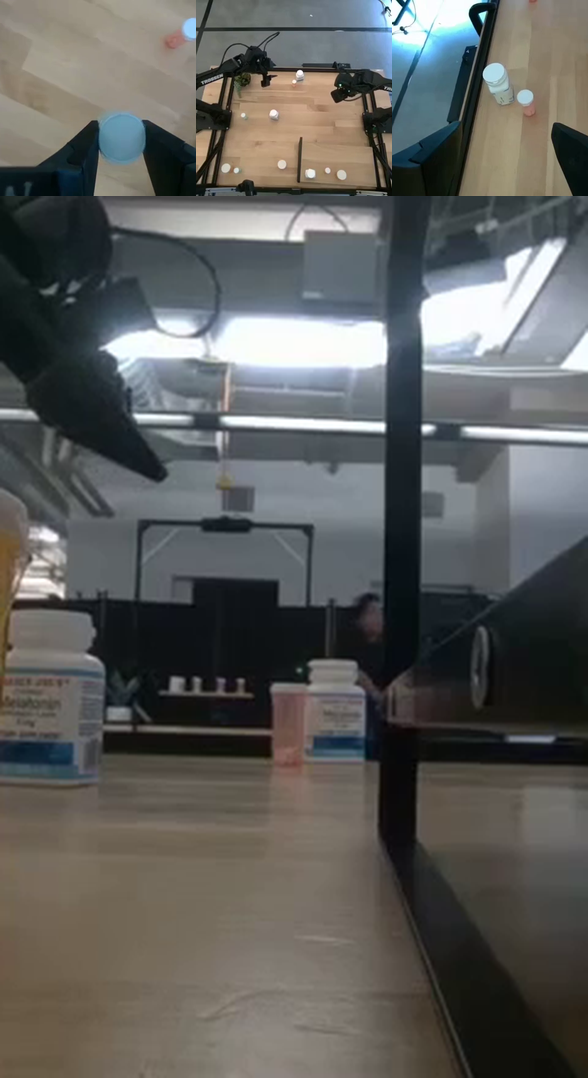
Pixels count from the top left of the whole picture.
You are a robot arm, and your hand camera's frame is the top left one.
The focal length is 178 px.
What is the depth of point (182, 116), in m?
0.287
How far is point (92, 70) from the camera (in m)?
0.278
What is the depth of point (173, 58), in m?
0.283
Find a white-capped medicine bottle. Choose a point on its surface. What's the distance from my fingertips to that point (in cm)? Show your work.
Where the fingertips would meet: pixel (121, 127), depth ~ 10.9 cm
White-capped medicine bottle: pixel (121, 135), depth ~ 9.2 cm
Ahead = object depth - fingertip depth = 9.2 - 10.9 = -1.7 cm
Right of the fingertips ~ -0.2 cm
Down from the fingertips ~ 0.1 cm
Straight-line distance = sqrt(ahead**2 + right**2 + down**2) = sqrt((-1.7)**2 + (-0.2)**2 + 0.1**2) = 1.7 cm
